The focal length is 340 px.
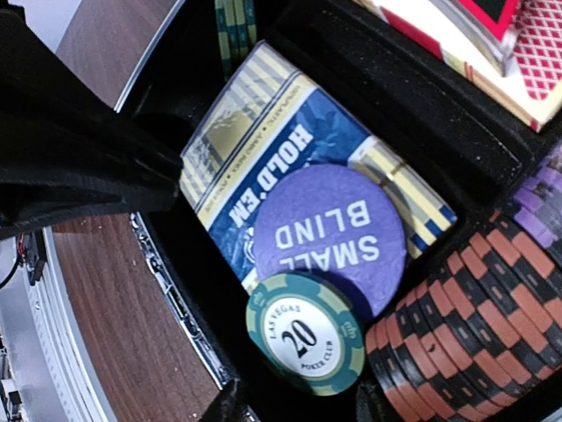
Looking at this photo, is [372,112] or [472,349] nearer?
[472,349]

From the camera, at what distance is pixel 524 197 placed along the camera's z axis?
0.058 metres

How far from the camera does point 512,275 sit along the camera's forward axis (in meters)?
0.053

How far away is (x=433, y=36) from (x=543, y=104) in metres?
0.035

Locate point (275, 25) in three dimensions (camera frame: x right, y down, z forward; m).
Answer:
(-0.003, -0.070, 0.115)

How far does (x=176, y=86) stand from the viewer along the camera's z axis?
154 millimetres

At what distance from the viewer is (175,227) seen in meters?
0.124

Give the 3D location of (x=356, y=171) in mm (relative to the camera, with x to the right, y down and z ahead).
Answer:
(20, -10, 87)

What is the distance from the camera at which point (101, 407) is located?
23.8 cm

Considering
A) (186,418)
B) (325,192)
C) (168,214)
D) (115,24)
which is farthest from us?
(115,24)

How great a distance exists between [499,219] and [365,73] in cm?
7.2

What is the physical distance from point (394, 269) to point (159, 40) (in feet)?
0.463

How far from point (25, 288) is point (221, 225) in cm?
43.3

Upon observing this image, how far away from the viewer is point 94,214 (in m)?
0.102

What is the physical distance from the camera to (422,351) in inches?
2.42

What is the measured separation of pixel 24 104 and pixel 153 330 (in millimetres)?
151

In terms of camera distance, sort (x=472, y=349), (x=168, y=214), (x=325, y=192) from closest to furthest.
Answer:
(x=472, y=349) → (x=325, y=192) → (x=168, y=214)

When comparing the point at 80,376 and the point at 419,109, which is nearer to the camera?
the point at 419,109

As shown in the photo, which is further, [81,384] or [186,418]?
[81,384]

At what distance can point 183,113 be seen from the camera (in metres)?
0.163

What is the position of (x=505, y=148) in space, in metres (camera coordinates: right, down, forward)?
(0.066, -0.019, 0.084)

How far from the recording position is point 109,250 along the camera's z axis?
21.8 cm

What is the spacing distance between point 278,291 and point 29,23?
19.07 inches
